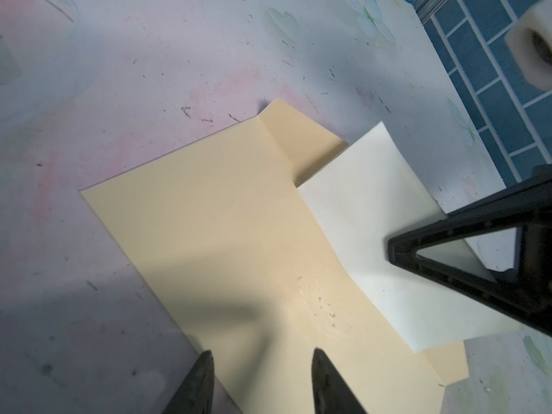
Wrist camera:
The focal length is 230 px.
For the fingertips to be even with the pale folded letter @ (368, 222), the arm must advance 6.9 cm.
To line the gripper up with the pale folded letter @ (368, 222), it should move 6.9 cm right and 2.5 cm up.
